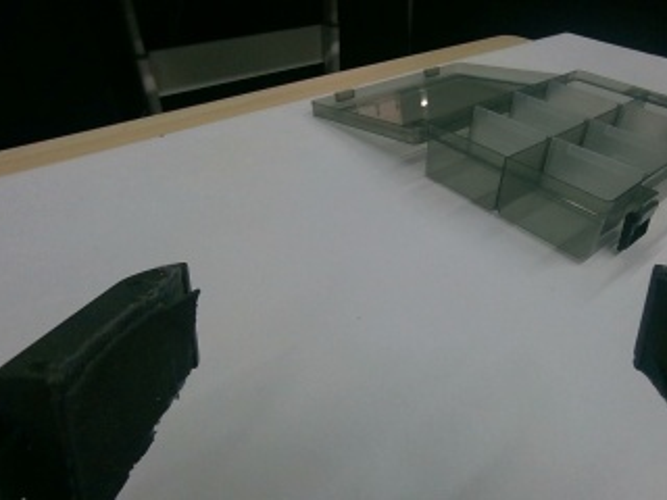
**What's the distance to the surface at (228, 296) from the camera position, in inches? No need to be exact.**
9 inches.

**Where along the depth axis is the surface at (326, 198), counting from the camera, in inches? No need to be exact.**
12 inches.

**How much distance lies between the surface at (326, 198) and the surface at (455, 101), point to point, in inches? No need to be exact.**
8 inches.

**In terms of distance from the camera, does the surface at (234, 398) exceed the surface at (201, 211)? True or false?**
False.

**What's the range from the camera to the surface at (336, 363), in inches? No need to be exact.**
8 inches.

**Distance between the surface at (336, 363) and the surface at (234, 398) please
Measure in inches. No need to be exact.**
2 inches.

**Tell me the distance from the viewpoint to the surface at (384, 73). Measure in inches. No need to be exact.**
20 inches.

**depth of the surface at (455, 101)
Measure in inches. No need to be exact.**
17 inches.

